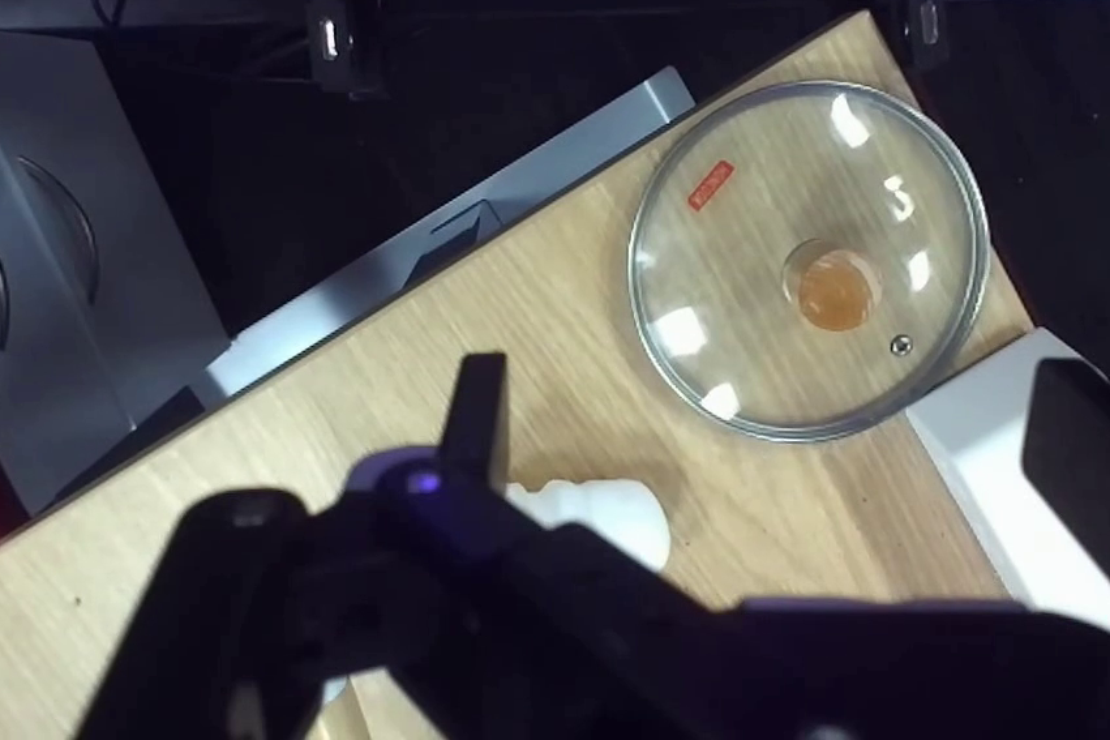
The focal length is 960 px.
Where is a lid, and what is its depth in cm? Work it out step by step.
Position in the image: (751, 257)
Opposite edges: (676, 392), (938, 130)
Size in the image = √((938 - 676)² + (392 - 130)²) = 371 px
Real size ≈ 17.8 cm
Distance = focal length · real size / size in the image = 960 · 17.8 / 371 = 46.1 cm
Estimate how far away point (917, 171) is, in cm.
46.4
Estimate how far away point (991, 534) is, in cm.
45.4
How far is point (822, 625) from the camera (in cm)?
9.3
